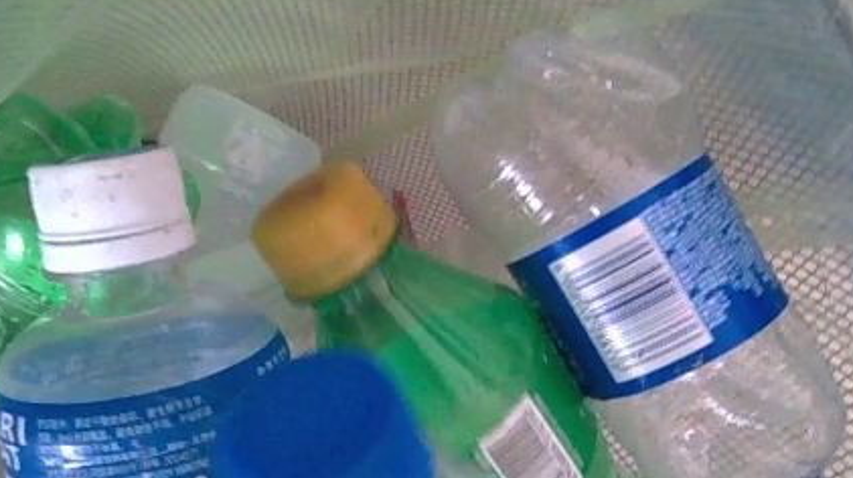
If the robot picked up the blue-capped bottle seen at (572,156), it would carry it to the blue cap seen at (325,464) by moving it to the left in the frame.
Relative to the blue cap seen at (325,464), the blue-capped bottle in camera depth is farther.
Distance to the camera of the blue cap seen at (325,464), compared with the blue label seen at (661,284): closer.
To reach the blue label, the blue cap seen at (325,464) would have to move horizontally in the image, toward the right.
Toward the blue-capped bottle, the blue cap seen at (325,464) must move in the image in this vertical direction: up.
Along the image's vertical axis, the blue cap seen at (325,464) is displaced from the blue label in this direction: down.
